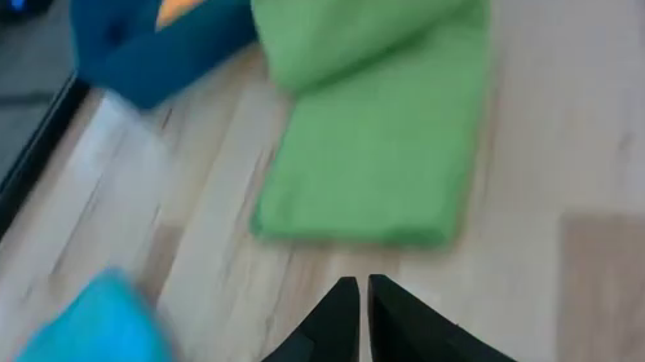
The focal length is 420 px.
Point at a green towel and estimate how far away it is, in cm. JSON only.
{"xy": [378, 47], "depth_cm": 33.5}
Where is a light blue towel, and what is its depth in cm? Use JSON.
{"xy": [102, 340], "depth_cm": 28.8}
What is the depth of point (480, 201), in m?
0.261
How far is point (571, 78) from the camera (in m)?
0.278
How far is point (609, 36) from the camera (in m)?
0.282
